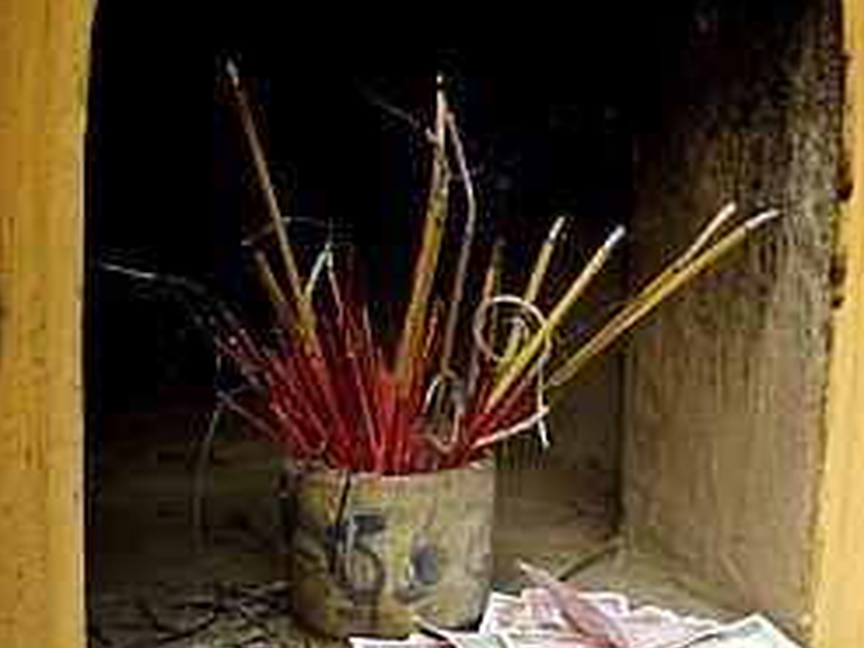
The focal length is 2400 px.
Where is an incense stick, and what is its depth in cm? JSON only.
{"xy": [425, 250], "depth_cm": 130.7}
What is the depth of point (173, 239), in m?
1.912
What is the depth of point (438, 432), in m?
1.381
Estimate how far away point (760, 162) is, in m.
1.409
